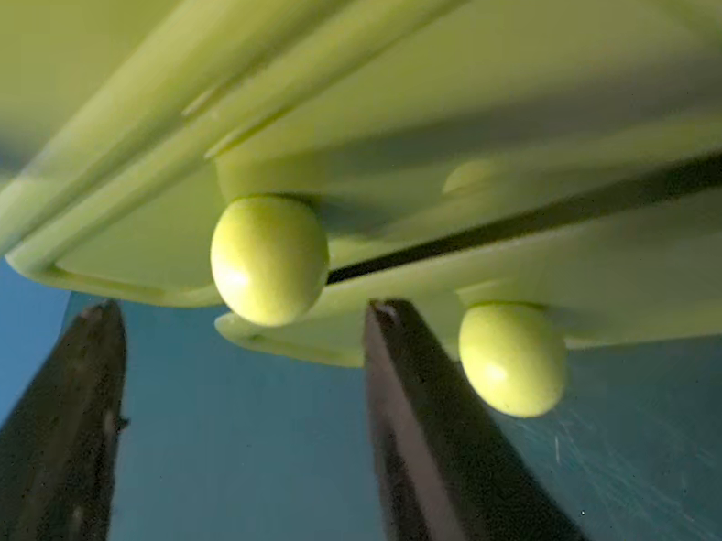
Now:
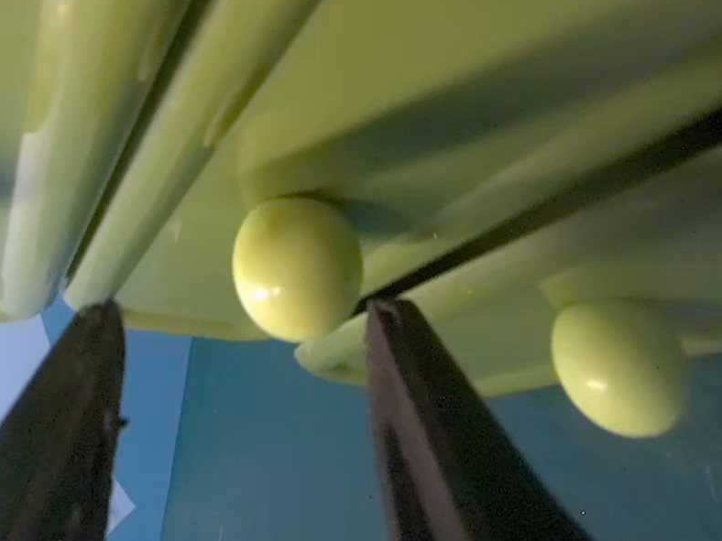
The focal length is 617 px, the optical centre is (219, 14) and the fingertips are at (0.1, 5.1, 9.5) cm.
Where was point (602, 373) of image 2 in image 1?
[502, 362]
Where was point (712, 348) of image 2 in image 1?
[582, 345]
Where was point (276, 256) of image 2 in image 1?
[260, 250]
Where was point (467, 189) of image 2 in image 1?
[426, 203]
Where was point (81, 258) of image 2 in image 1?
[42, 226]
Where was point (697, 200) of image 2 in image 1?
[617, 238]
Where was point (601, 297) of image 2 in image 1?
[508, 300]
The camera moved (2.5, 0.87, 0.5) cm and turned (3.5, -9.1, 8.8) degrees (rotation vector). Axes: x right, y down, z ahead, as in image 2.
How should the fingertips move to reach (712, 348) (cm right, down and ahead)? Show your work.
Same point in image 1: (582, 345)
Lens distortion: small
Without the rotation = (582, 345) rotated by (-3.5, 9.1, -8.8) degrees = (806, 363)
Parallax in x = 806 − 712 = 94 px
Pixels from centre = 806 − 219 = 587 px
Depth = (focal length × move right − pixels from centre × move ahead) / parallax = (617 × 2.5 − 587 × 0.5) / 94 = (1542.5 − 293.5) / 94 = 1249 / 94 = 13.3 cm
Right of the camera ≈ 10.7 cm
Down from the camera ≈ 6.8 cm
From the fingertips = (right, down, depth) − fingertips = (10.7, 6.8, 13.3) − (0.1, 5.1, 9.5) = (10.6, 1.7, 3.8) cm
Is that point where the fingertips would close? no
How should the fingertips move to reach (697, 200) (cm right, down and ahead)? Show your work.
Same point in image 1: (617, 238)
Lens distortion: small
Without the rotation = (617, 238) rotated by (-3.5, 9.1, -8.8) degrees = (825, 233)
Parallax in x = 825 − 697 = 128 px
Pixels from centre = 825 − 219 = 606 px
Depth = (focal length × move right − pixels from centre × move ahead) / parallax = (617 × 2.5 − 606 × 0.5) / 128 = (1542.5 − 303) / 128 = 1239.5 / 128 = 9.7 cm
Right of the camera ≈ 7.5 cm
Down from the camera ≈ 2.7 cm
From the fingertips = (right, down, depth) − fingertips = (7.5, 2.7, 9.7) − (0.1, 5.1, 9.5) = (7.4, -2.4, 0.2) cm
Is that point where the fingertips would close? no
